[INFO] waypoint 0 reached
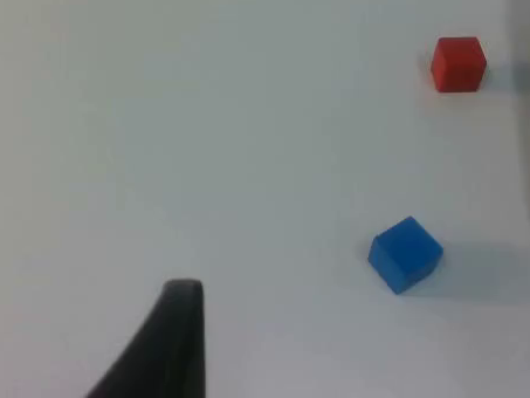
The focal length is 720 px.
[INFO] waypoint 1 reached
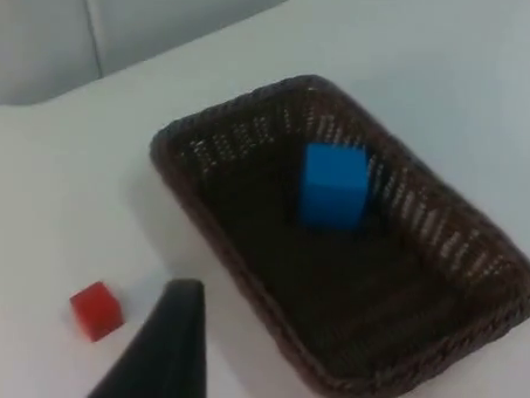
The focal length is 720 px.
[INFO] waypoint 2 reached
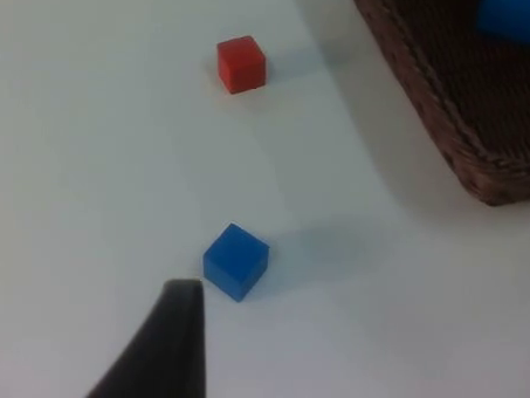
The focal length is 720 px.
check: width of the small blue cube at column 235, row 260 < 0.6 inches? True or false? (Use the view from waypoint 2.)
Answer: False
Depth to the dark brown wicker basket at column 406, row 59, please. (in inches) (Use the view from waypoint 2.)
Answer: Roughly 18.8 inches
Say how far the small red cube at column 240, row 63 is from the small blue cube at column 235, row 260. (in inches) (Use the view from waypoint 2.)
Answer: Roughly 6.5 inches
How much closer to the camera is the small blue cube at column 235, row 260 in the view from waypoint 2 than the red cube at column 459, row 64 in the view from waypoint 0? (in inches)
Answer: 3.6 inches
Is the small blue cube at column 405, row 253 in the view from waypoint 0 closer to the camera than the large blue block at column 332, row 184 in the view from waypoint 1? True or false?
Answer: True
